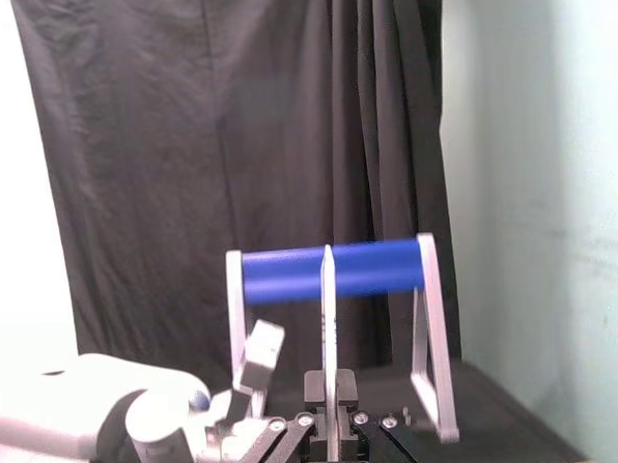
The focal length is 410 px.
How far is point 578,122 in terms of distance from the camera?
2.614 ft

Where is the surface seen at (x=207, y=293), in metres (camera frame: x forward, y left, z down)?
(1.350, 0.336, 0.207)

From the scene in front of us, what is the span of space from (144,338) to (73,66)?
97.3cm

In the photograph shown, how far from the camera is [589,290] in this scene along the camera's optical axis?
2.683ft

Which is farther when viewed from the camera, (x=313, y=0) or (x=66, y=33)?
(x=66, y=33)

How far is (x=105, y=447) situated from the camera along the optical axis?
1.338 feet

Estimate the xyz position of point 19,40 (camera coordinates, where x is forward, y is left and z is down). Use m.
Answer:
(1.389, 0.998, -0.658)

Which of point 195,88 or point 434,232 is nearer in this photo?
point 434,232

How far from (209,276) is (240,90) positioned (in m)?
0.597

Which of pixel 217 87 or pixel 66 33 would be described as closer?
pixel 217 87

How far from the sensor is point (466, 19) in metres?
1.150

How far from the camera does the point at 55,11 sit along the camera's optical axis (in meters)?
1.382

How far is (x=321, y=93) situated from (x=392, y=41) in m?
0.298

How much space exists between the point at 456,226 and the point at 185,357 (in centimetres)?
102.5

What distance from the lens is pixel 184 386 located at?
1.411 ft

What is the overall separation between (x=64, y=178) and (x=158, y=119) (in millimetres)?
427

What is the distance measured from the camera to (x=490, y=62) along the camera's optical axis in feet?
3.465

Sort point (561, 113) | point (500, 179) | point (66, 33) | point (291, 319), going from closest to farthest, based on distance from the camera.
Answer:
point (561, 113)
point (500, 179)
point (291, 319)
point (66, 33)

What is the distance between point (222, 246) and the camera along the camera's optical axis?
1.319 metres

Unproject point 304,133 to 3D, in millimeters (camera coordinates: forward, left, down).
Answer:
(1197, 14, -288)

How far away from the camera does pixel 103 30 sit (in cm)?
134.1

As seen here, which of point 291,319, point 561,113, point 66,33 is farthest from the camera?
point 66,33

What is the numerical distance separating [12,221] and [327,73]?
1236 mm
